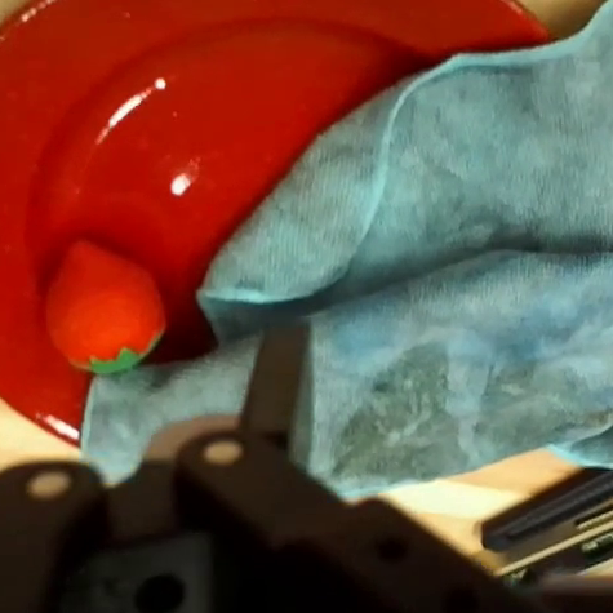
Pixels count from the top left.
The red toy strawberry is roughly 4.3 centimetres across.
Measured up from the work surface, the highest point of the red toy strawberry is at 4.5 centimetres.
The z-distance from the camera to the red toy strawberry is 34.3 centimetres.
